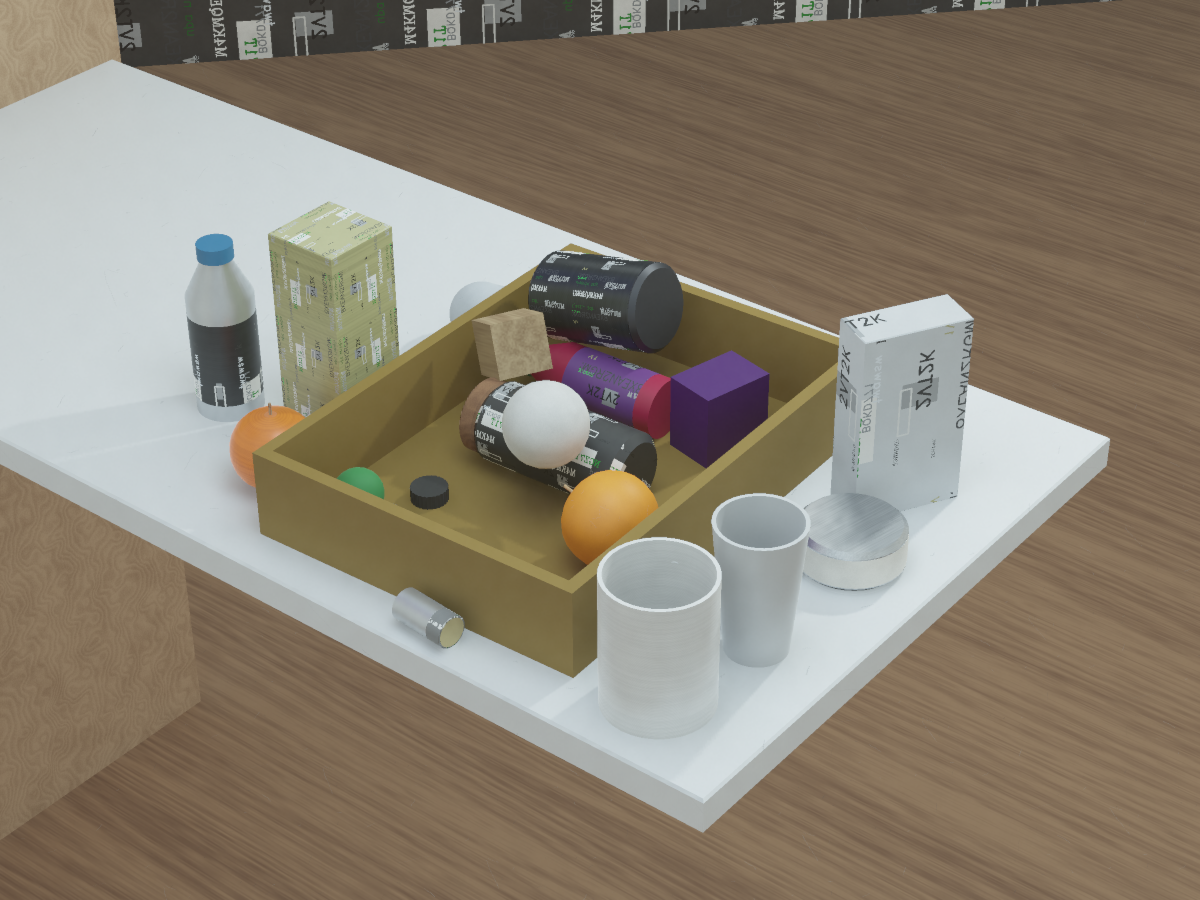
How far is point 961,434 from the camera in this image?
1876 mm

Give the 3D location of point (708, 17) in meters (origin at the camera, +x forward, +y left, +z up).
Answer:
(4.804, -0.214, 0.852)

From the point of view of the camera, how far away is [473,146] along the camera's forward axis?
4.392 meters

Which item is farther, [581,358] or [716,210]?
[716,210]

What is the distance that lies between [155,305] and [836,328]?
1.858 meters

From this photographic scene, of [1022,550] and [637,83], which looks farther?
[637,83]

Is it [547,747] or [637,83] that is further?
[637,83]

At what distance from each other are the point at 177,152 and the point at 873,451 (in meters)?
0.893

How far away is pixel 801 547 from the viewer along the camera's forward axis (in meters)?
1.681

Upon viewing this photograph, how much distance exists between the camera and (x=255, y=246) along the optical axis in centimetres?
225.3

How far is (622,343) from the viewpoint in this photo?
196.4cm

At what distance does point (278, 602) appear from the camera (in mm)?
1835

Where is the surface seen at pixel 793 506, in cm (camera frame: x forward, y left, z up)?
(171.1, -13.6, -4.0)

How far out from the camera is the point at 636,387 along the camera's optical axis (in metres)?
1.954

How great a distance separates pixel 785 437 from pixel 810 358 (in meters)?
0.125

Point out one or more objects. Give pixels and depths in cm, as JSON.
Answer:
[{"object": "battery", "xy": [428, 617], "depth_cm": 174.8}, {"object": "can", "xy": [855, 542], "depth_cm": 180.1}]

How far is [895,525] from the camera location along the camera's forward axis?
1.818m

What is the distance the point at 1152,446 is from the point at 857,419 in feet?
6.050
